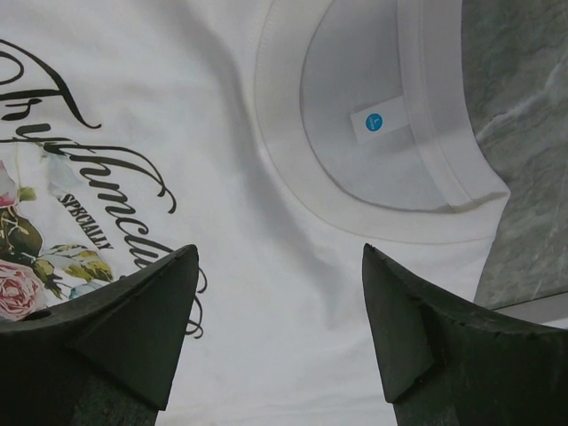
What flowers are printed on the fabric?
Pink roses with leaves are printed on it.
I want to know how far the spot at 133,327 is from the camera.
Looks like 0.090 m.
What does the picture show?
A white shirt with a floral and script print lies on a grey marbled surface, with two dark gripper fingers in front of it.
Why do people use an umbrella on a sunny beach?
They use it to make shade and protect their skin from the sun.
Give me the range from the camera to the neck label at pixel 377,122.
About 0.179 m from the camera.
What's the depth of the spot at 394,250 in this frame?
0.220 m.
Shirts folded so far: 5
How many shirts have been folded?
5 shirts have been folded so far.
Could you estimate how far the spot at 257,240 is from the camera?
The depth is 0.217 m.
